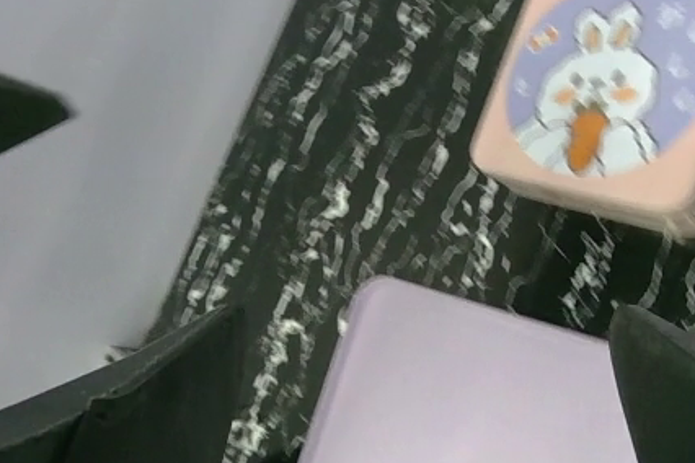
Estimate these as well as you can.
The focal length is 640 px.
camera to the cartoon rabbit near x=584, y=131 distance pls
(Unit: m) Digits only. 0.451
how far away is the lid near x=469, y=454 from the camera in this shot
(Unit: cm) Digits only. 50.1
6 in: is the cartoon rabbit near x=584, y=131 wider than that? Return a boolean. False
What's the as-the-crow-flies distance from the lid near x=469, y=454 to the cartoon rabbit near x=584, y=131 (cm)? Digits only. 26.3
